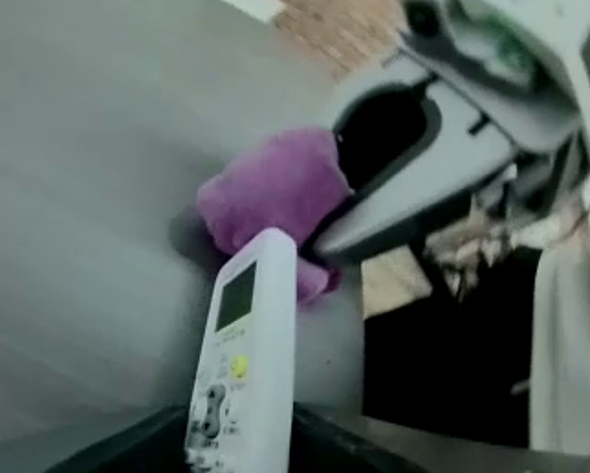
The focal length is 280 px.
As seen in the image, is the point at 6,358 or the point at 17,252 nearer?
the point at 6,358

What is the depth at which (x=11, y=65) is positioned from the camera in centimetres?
11.8

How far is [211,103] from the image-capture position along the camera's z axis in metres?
0.226

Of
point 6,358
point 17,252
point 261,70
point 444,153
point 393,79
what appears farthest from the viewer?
point 261,70

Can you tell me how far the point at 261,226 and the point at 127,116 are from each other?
0.415ft

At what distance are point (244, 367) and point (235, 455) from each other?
29 millimetres

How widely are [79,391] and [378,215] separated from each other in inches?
5.52

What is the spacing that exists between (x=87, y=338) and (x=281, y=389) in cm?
7.5

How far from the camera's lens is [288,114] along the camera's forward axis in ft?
1.009

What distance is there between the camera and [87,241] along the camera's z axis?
9.8 centimetres

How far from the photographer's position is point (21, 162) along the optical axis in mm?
94

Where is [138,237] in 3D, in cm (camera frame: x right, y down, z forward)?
(-7.3, -0.1, 11.6)

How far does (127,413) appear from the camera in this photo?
0.243ft

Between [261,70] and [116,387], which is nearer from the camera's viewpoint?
[116,387]

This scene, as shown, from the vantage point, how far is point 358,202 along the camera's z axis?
0.135 metres

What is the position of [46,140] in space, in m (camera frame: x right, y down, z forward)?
(-0.130, -0.058, 0.109)

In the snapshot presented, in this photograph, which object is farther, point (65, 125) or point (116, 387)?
point (65, 125)

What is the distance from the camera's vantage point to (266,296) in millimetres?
99

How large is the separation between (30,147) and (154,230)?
8.4 cm

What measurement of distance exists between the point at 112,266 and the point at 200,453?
0.084m

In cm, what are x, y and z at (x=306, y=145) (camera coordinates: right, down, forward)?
(0.6, -4.0, 12.4)

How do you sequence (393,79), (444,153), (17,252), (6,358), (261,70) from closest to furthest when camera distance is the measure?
1. (6,358)
2. (17,252)
3. (444,153)
4. (393,79)
5. (261,70)

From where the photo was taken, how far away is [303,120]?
324 mm
